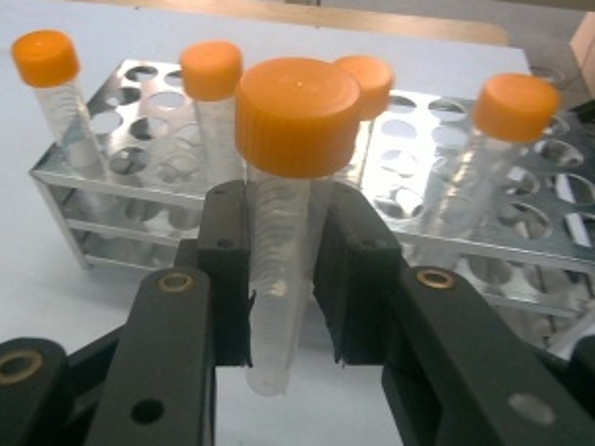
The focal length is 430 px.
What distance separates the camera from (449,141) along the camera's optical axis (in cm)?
20.4

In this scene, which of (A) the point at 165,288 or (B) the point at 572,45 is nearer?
(A) the point at 165,288

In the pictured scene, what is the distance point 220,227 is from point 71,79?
107 millimetres

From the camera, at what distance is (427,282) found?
0.247 ft

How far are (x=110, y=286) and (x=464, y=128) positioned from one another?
19.8 centimetres

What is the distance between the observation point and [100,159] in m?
0.18

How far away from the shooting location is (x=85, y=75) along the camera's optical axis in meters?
0.36

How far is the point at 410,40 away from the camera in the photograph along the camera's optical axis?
431 mm

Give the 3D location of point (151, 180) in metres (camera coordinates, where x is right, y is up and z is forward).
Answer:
(-0.062, 0.018, 0.174)

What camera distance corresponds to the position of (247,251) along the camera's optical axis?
0.08 m

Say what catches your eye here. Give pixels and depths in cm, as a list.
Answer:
- orange screw cap [298, 126]: 5.9 cm

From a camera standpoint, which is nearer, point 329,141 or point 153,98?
point 329,141

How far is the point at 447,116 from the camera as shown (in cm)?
21.9

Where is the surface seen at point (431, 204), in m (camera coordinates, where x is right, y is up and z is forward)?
(0.052, 0.007, 0.176)

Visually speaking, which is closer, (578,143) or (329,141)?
(329,141)

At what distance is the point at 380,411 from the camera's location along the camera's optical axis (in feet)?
0.63

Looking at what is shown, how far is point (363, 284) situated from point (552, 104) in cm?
8.9

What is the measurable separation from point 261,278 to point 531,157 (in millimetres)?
161
